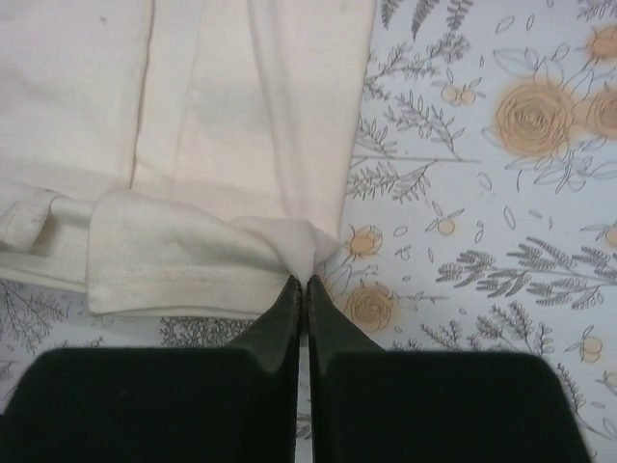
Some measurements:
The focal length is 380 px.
(1) Which is farther away in this picture, pixel (314, 318) or pixel (336, 304)?
Solution: pixel (336, 304)
(2) Tell me by how much pixel (54, 104) is farther from the camera than pixel (40, 274).
Solution: 5 centimeters
(3) What is the depth value of pixel (141, 204)?
Solution: 17 centimeters
(4) distance from camera to pixel (67, 217)?
Solution: 19 centimeters
(5) Estimate the camera's range to pixel (546, 303).
Solution: 21 centimeters
(6) Tell me how far it is between pixel (141, 204) and pixel (314, 318).
Solution: 11 centimeters
